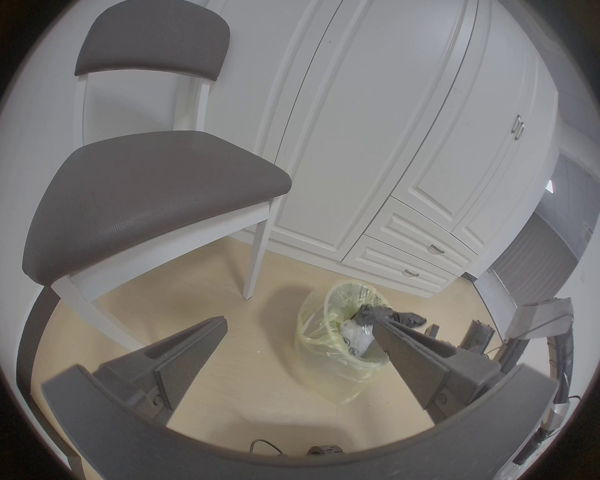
Compute the depth of the point at [264, 95] in camera coordinates. Reply in plain English.
Answer: It's roughly 0.349 metres from the lens.
The point at [198, 238] is less than 0.3 metres from camera, true? Return a boolean.
Answer: true
Between the point at [161, 177] and the point at [318, 237], how far is it? Reply in plain English.
Answer: Somewhere around 0.565 metres.
Has the point at [318, 237] got more than 0.4 metres of space between it and the camera? Return a boolean.
Answer: true
Guess how far the point at [257, 146] is from the lens. Reply in plain English.
Answer: It's roughly 0.447 metres from the lens.
Quick check: how far is the point at [198, 238] from the point at [162, 183]? Reply in plain English.
Answer: Around 0.084 metres, point to point.
Determine whether the point at [423, 292] is positioned farther from the camera than the point at [161, 177]. Return a boolean.
Answer: true
Estimate how far from the lens the point at [162, 183] is. Reply in plain English.
Answer: The depth is 0.141 metres.
